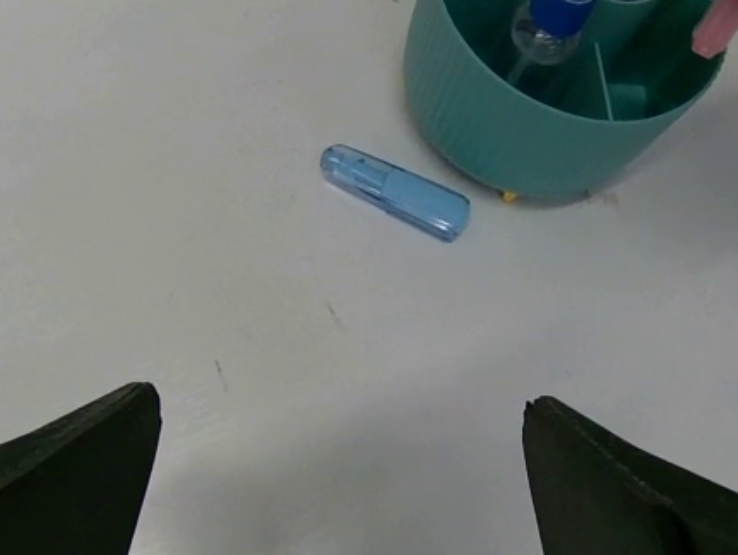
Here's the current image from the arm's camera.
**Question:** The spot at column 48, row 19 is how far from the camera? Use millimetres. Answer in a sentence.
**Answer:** Along the camera's viewing axis, the spot at column 48, row 19 is 381 mm out.

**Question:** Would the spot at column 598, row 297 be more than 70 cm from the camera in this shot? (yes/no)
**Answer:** no

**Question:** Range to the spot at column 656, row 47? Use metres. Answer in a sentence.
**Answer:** Relative to the camera, the spot at column 656, row 47 sits at a depth of 0.367 m.

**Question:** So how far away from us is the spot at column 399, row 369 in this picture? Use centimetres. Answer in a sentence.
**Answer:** From where the picture was taken, the spot at column 399, row 369 is about 34.2 cm away.

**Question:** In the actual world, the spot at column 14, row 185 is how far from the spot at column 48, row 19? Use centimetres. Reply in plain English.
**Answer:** Straight-line distance, the spot at column 14, row 185 to the spot at column 48, row 19: 10.3 cm.

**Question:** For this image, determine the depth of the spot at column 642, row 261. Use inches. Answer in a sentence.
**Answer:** In camera coordinates, the spot at column 642, row 261 has a depth of 15.4 in.

